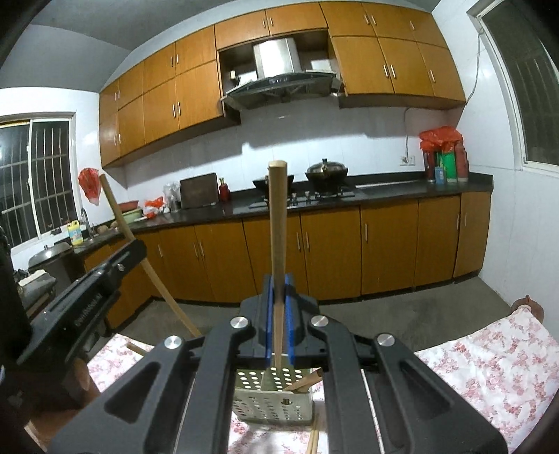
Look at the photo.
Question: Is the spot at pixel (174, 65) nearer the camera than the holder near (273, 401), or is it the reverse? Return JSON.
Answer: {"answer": "holder near (273, 401)"}

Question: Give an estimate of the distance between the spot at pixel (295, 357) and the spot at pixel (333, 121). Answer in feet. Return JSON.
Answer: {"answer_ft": 6.3}

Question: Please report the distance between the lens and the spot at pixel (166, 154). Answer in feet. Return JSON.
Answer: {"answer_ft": 6.5}

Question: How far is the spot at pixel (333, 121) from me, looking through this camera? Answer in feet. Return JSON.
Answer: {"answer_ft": 5.4}

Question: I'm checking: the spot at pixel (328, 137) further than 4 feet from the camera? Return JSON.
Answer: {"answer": true}

